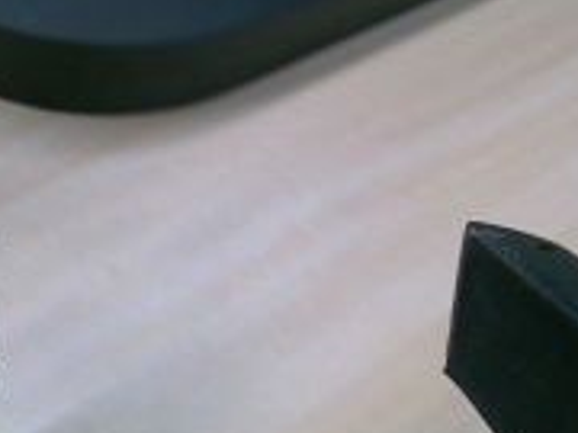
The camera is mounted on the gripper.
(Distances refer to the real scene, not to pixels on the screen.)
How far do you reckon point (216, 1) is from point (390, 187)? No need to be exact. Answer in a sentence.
They're about 0.08 m apart.

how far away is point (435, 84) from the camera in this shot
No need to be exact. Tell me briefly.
About 0.22 m.

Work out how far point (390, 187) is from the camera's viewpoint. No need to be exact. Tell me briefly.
0.20 m.

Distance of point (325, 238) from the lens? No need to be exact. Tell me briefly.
Approximately 0.19 m.

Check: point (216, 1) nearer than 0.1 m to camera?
no

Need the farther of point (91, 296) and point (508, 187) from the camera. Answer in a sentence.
Point (508, 187) is farther.

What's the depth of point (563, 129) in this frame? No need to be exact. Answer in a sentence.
I'd estimate 0.23 m.

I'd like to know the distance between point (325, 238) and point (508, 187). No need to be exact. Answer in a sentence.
It comes to 0.06 m.

